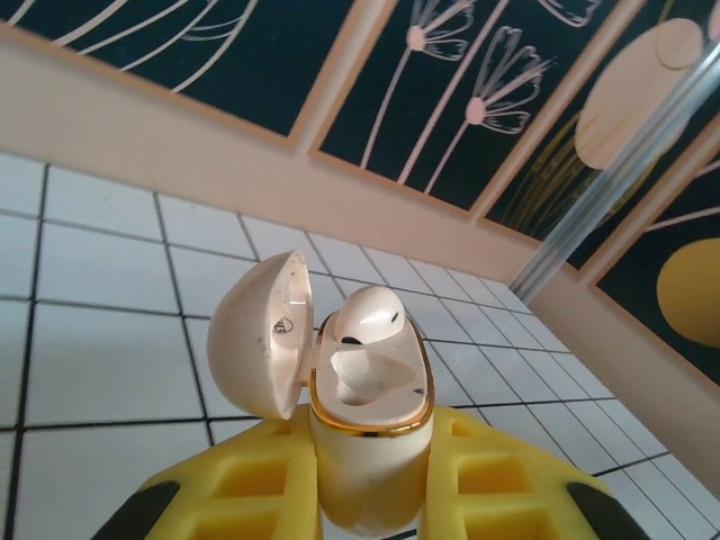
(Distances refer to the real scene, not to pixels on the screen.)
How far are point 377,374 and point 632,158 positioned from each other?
91.2 cm

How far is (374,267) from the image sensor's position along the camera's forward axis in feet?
2.109

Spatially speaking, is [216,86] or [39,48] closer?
[39,48]

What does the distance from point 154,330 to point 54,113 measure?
0.242m

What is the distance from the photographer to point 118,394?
0.897ft

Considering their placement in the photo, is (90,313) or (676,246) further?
(676,246)

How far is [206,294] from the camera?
1.300ft

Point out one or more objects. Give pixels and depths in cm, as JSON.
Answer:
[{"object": "charging case", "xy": [366, 406], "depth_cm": 7.3}]

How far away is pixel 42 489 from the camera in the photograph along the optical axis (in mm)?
213

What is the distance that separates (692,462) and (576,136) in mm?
550

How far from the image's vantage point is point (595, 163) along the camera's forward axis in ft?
2.655

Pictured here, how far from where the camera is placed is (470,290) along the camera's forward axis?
77.7 cm

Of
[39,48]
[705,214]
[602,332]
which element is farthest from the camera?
[602,332]

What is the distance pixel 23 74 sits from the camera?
14.96 inches

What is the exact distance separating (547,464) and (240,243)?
46.4cm

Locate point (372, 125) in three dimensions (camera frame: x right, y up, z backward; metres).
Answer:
(0.019, 0.185, -0.560)

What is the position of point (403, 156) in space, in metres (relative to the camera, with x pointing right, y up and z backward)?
(0.062, 0.159, -0.611)

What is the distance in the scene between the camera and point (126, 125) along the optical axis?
17.28 inches
